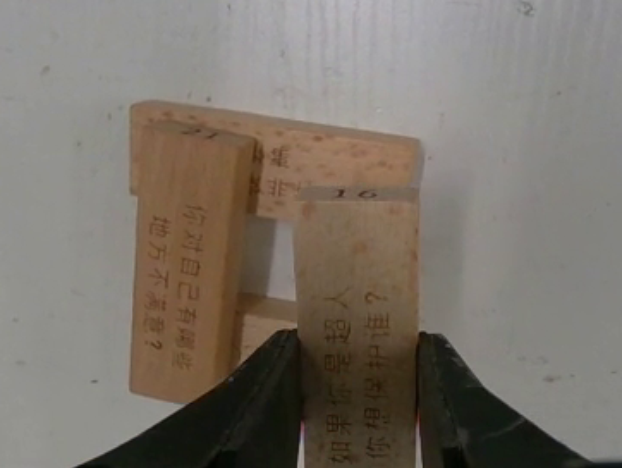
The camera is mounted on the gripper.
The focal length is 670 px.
Prompt: Hey, how wide's the wood block @ (191, 231) in inches?
Response: 1.0 inches.

Prompt: Camera-to-wood block @ (191, 231) range in inches?
Response: 6.5 inches.

Prompt: Length of the wood block @ (191, 231) in inches?
Response: 2.9 inches.

